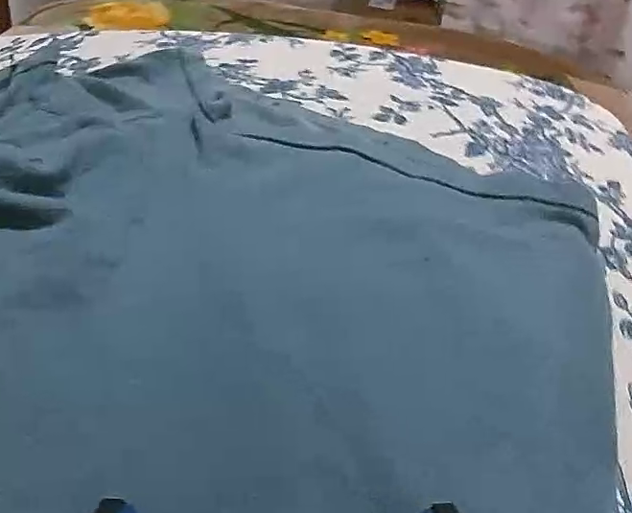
[request] Can you estimate how far the spot at [65, 149] is from the spot at [447, 321]?
[a] 28.9 cm [b] 12.8 cm [c] 19.2 cm [d] 8.6 cm
[reply] c
[request] Could you estimate how far the spot at [134, 278] is from the camera?
[a] 12.0 cm [b] 20.9 cm
[reply] b
[request] How far away from the viewer does the spot at [274, 356] sit?
[a] 8.8 cm [b] 18.5 cm
[reply] b
[request] Say the depth of the spot at [199, 493].
[a] 14.6 cm [b] 10.2 cm
[reply] a
[request] What's the camera depth reading for the spot at [542, 93]?
[a] 40.3 cm [b] 9.6 cm [c] 82.3 cm [d] 19.7 cm
[reply] a
[request] nearer the camera? the spot at [178, 440] or the spot at [65, 149]
[a] the spot at [65, 149] [b] the spot at [178, 440]
[reply] b
